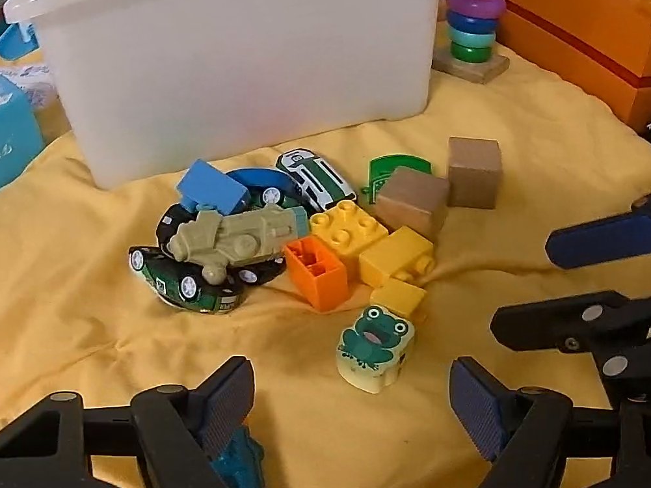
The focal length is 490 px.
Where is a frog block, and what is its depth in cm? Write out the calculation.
Location: (371, 351)
Endpoints: (356, 387), (387, 311)
Span in the image = √((387 - 356)² + (387 - 311)²) = 82 px
Real span ≈ 3.4 cm
Depth = focal length × real span / span in the image = 490 × 3.4 / 82 = 20.3 cm
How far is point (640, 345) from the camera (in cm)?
12.1
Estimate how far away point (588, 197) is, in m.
0.274
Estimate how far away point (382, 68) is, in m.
0.303
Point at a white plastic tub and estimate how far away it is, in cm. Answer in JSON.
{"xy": [212, 39], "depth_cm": 24.2}
